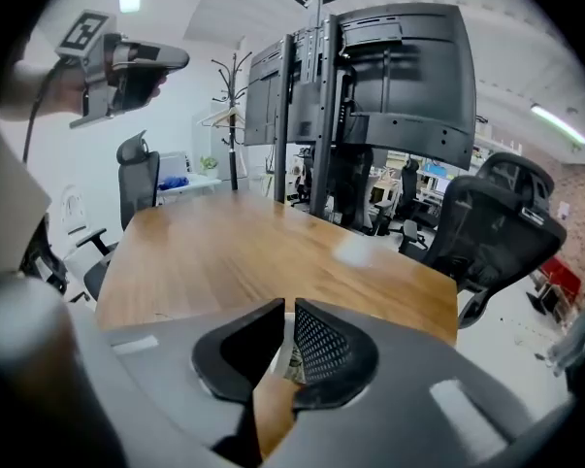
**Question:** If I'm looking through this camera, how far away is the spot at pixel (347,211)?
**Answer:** The spot at pixel (347,211) appears at a camera distance of 991 mm.

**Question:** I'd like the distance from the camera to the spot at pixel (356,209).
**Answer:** The spot at pixel (356,209) appears at a camera distance of 938 mm.

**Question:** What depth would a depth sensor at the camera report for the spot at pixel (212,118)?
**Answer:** The estimated depth of the spot at pixel (212,118) from the camera is 765 mm.

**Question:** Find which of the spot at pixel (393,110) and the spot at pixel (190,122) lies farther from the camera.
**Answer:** Depth comparison of the spot at pixel (393,110) and the spot at pixel (190,122): the farther is the spot at pixel (190,122).

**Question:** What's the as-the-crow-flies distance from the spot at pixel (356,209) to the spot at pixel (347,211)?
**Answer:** Between the spot at pixel (356,209) and the spot at pixel (347,211), the distance is 69 mm.

